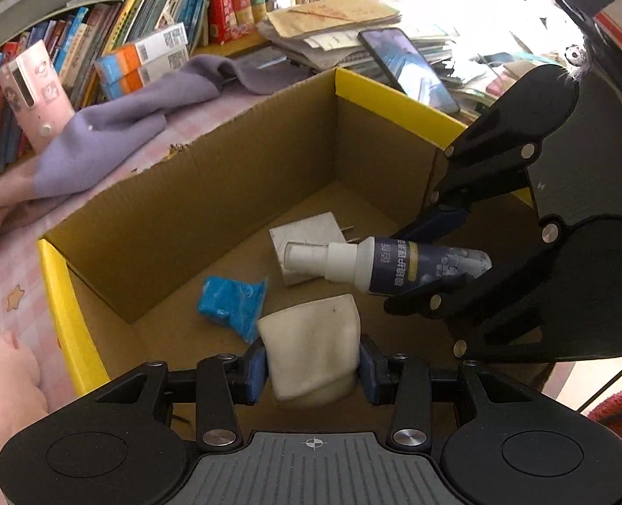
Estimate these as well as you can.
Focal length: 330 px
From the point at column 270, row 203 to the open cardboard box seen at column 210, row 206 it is 5.7 cm.
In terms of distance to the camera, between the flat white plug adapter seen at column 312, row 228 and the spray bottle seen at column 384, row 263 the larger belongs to the flat white plug adapter.
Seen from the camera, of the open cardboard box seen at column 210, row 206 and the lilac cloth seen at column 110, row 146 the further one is the lilac cloth.
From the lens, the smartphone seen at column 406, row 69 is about 36.3 cm away.
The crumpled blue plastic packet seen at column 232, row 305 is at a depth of 21.8 cm.
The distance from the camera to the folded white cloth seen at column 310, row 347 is 13.2 cm.
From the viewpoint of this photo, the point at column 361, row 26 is 37.5 cm away.
